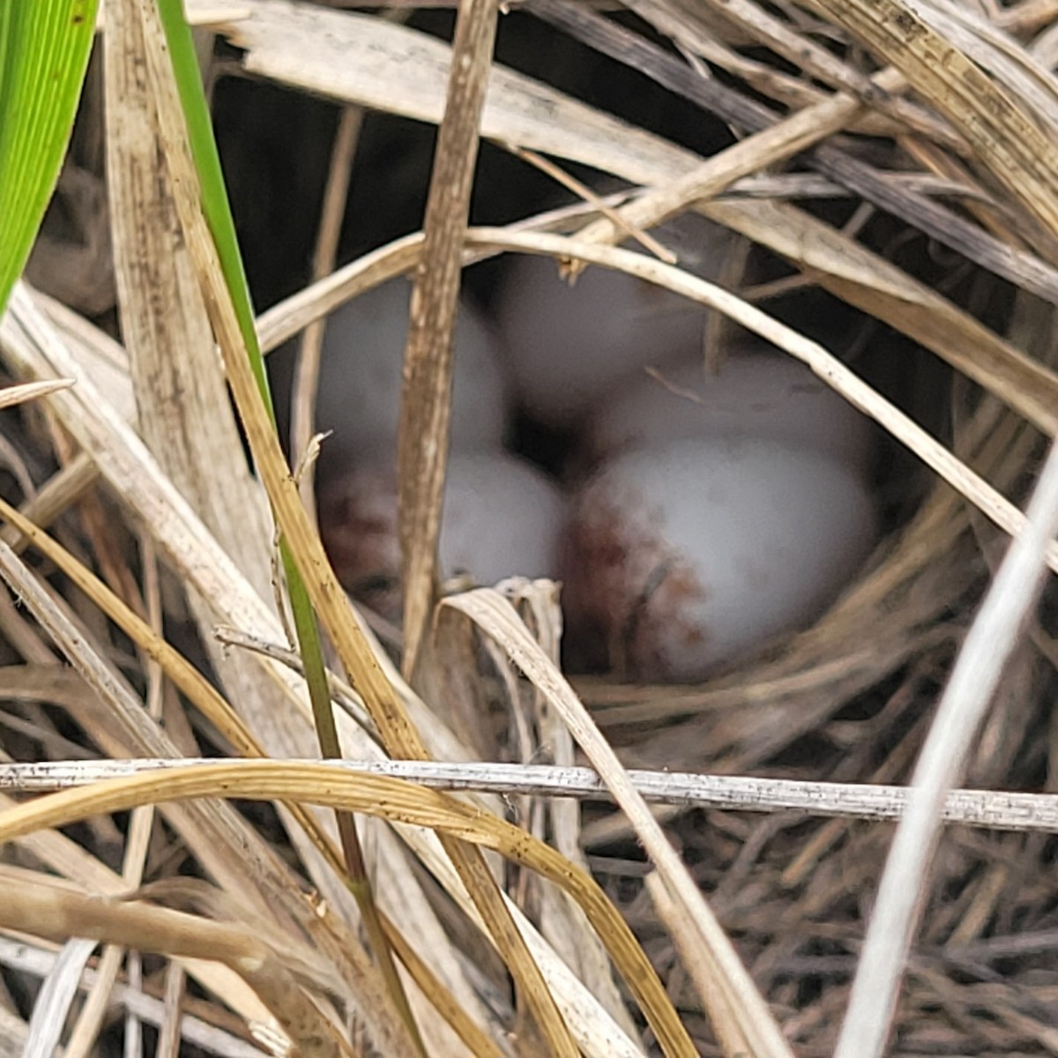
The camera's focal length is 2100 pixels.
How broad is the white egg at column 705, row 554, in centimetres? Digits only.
1.2

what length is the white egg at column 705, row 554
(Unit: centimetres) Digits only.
1.8

